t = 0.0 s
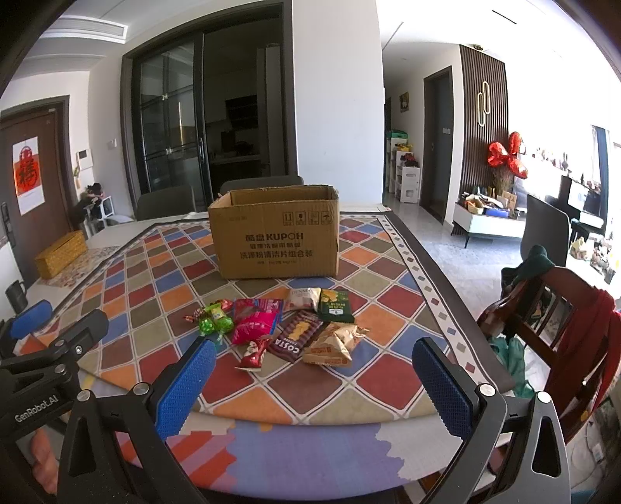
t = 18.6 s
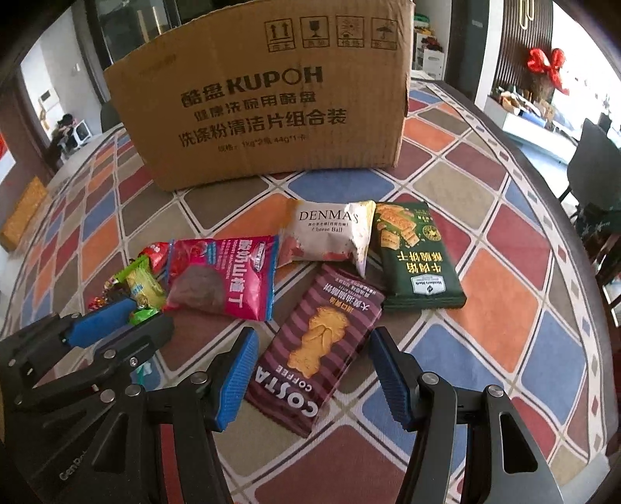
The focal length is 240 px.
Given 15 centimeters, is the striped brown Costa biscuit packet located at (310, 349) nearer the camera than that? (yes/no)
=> yes
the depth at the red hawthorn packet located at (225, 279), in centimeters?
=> approximately 13.2 centimeters
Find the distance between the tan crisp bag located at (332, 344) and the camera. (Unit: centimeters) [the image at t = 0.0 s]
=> approximately 27.3 centimeters
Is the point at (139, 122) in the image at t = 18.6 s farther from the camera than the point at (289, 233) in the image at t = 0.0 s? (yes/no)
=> no
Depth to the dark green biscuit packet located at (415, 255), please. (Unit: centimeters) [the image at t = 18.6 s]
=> approximately 13.1 centimeters
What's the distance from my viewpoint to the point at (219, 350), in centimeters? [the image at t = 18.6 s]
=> approximately 12.7 centimeters
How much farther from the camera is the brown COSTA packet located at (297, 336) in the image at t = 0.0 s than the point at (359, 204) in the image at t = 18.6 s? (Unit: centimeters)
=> 18.1 centimeters
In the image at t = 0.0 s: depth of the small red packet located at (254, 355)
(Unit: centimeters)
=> approximately 28.0 centimeters
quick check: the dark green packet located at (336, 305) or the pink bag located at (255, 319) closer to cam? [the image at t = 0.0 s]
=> the pink bag
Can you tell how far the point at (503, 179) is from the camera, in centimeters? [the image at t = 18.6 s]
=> approximately 18.8 centimeters
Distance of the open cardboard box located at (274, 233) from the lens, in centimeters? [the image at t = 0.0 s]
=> approximately 41.0 centimeters
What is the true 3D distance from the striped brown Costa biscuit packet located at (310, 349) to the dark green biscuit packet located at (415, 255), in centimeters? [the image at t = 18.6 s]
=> approximately 7.9 centimeters
